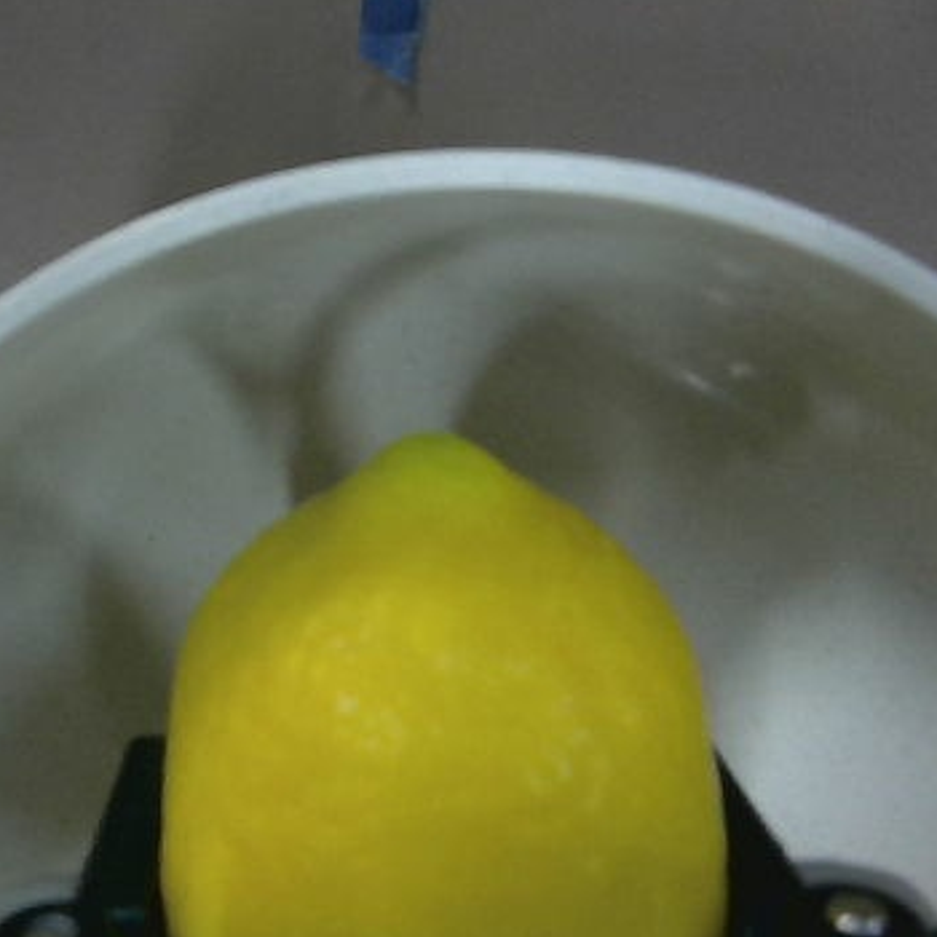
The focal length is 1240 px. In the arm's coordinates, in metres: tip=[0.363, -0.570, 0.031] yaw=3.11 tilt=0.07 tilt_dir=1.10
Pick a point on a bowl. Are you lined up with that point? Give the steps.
Bowl: pixel (908, 547)
Spot straight below the gripper: (405, 687)
Gap right in the picture ~ 0.074 m
Gap up in the picture ~ 0.022 m
Picture right, in the arm's axes = (cos(yaw), sin(yaw)) = (cos(3.11), sin(3.11)) = (-1.000, 0.032)
Picture up, in the arm's axes = (-sin(yaw), cos(yaw)) = (-0.032, -1.000)
Move = gap right * picture right + gap up * picture up = 0.074 * (-1.000, 0.032) + 0.022 * (-0.032, -1.000) = (-0.075, -0.020) m
Target = tip + move = (0.363, -0.570) + (-0.075, -0.020) = (0.288, -0.590) m
Length of the move = sqrt((-0.075)**2 + (-0.020)**2) = 0.078 m
Lined up (within 0.02 m)? 0.078 >= 0.02, so no
